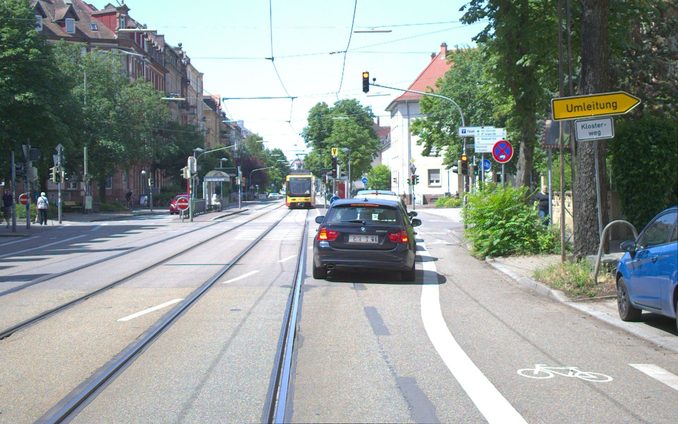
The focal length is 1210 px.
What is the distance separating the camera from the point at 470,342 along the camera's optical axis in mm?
12492

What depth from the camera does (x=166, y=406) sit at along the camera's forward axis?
8.53 m

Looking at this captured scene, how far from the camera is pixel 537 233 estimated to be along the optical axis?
29.0 m

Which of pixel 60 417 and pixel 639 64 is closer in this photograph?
pixel 60 417

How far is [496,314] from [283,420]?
7.83 meters

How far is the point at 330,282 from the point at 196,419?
39.4 ft

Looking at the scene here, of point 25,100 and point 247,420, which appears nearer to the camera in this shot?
point 247,420

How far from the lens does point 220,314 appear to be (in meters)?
15.0

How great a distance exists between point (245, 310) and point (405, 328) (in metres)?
2.81

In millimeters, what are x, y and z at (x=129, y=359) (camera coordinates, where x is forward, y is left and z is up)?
(11078, 1901, -1380)

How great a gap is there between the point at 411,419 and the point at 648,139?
24032 mm

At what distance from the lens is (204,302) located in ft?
54.8

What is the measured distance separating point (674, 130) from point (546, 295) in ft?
43.3

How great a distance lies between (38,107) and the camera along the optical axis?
7082 cm

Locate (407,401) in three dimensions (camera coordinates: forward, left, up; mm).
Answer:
(8839, -519, -1406)

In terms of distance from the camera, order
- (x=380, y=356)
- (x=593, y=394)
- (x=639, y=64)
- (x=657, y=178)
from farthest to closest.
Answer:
(x=639, y=64) > (x=657, y=178) > (x=380, y=356) > (x=593, y=394)

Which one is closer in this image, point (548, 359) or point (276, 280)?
point (548, 359)

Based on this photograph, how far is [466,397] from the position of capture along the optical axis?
9056mm

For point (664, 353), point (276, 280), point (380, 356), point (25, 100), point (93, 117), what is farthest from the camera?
point (93, 117)

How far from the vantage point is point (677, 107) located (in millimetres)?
34642

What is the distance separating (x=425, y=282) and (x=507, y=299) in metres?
2.77

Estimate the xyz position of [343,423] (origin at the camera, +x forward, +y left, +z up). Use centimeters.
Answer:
(799, -4, -142)

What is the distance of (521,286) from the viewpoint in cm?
2051
